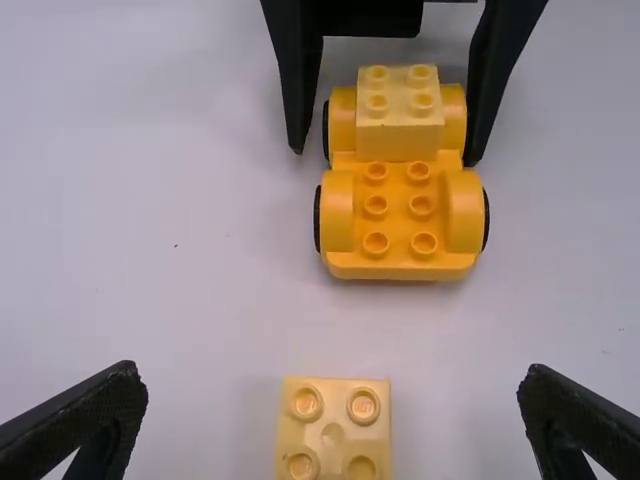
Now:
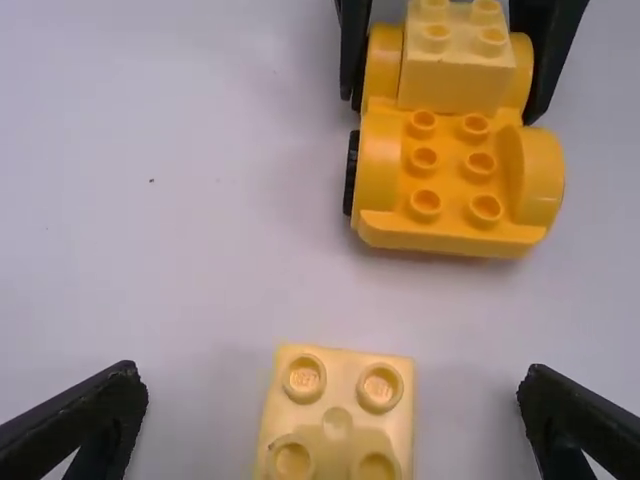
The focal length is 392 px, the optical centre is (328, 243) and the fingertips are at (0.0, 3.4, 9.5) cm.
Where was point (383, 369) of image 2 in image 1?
[364, 391]
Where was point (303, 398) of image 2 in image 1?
[306, 418]
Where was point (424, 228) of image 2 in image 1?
[376, 263]
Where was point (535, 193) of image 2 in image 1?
[461, 228]
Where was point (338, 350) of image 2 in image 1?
[329, 379]
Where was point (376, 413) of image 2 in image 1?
[362, 425]
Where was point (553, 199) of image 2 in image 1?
[477, 231]
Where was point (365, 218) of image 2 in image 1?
[329, 258]
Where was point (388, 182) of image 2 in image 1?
[345, 229]
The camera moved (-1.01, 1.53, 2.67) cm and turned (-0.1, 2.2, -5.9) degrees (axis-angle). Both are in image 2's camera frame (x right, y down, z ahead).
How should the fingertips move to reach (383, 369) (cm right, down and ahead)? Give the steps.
In image 1: (364, 391)
Lens distortion: small
Without the rotation = (364, 391) rotated by (0.1, -2.2, 5.9) degrees = (334, 392)
Parallax in x = 334 - 383 = -49 px
Pixels from centre = 334 - 328 = 6 px
Depth = (focal length × move right - pixels from centre × move ahead) / parallax = (392 × (-1.01) - 6 × 2.67) / (-49) = (-395.92 - 16.02) / (-49) = -411.94 / (-49) = 8.4 cm
Right of the camera = (x - centre x) × depth / focal length = (383 - 328) × 8.4 / 392 = 1.2 cm
Down from the camera = (y - centre y) × depth / focal length = (369 - 243) × 8.4 / 392 = 2.7 cm
Offset = (right, down, depth) - fingertips = (1.2, 2.7, 8.4) - (0.0, 3.4, 9.5) = (1.2, -0.7, -1.1) cm
Between the fingers? maybe
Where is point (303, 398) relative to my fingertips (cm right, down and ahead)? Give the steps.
In image 1: (306, 418)
Lens distortion: small
Without the rotation = (306, 418) rotated by (0.1, -2.2, 5.9) degrees = (273, 414)
Parallax in x = 273 - 303 = -30 px
Pixels from centre = 273 - 328 = -55 px
Depth = (focal length × move right - pixels from centre × move ahead) / parallax = (392 × (-1.01) - (-55) × 2.67) / (-30) = (-395.92 - (-146.85)) / (-30) = -249.07 / (-30) = 8.3 cm
Right of the camera = (x - centre x) × depth / focal length = (303 - 328) × 8.3 / 392 = -0.5 cm
Down from the camera = (y - centre y) × depth / focal length = (398 - 243) × 8.3 / 392 = 3.3 cm
Offset = (right, down, depth) - fingertips = (-0.5, 3.3, 8.3) - (0.0, 3.4, 9.5) = (-0.5, -0.1, -1.2) cm
Between the fingers? yes
